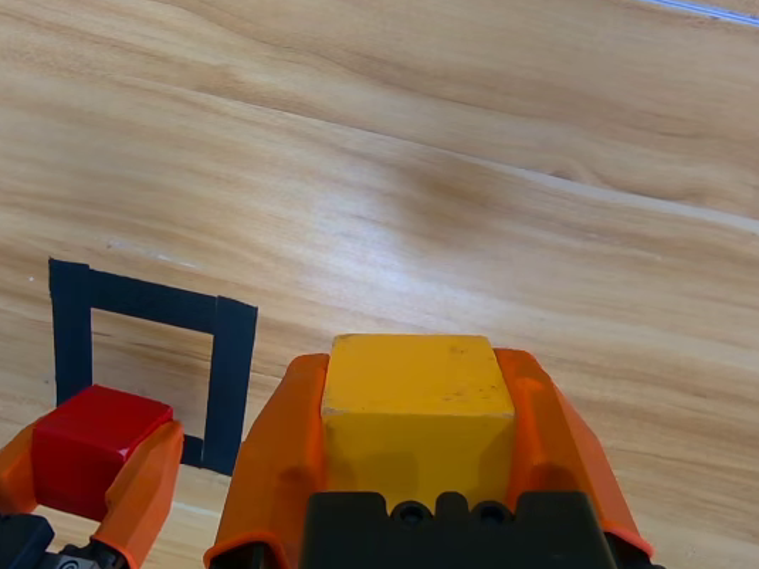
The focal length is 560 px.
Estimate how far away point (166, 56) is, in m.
0.221
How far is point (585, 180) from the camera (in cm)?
22.5
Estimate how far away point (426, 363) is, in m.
0.127
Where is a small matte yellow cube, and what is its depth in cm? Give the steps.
Location: (419, 412)
Opposite edges: (324, 422), (514, 422)
Apparent size = 514 - 324 = 190 px
Real size ≈ 3.8 cm
Depth = focal length × real size / apparent size = 560 × 3.8 / 190 = 11.2 cm
